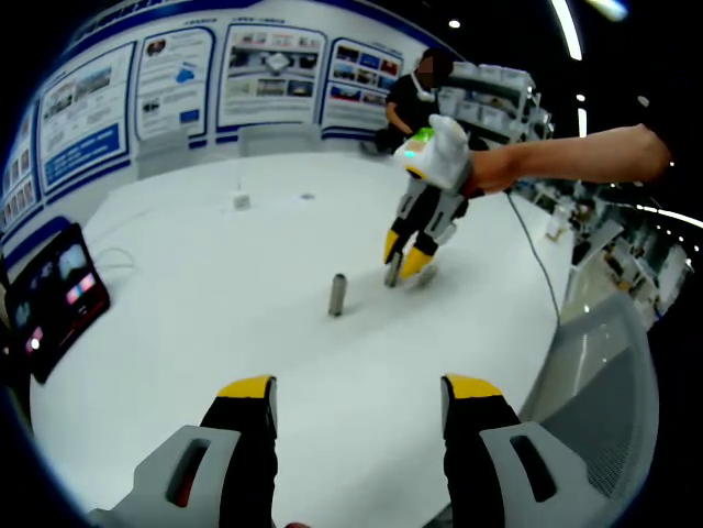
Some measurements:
### Depth to the spot at pixel (461, 239), please. [mm]
505

### At what distance from the camera does the spot at pixel (264, 255) appear, in mm?
345

### How far away from the viewer does the spot at pixel (323, 155) sit, in mm?
1033

